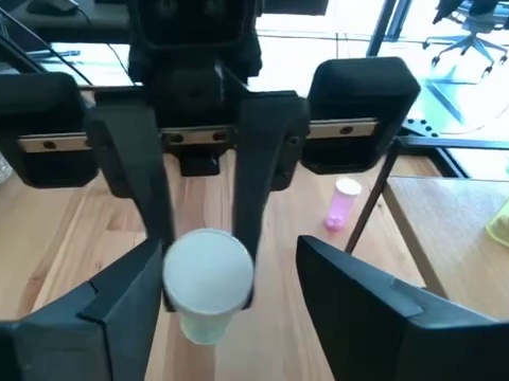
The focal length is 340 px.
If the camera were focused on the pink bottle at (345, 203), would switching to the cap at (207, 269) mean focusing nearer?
yes

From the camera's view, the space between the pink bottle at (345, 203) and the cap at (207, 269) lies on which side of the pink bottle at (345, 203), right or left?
left

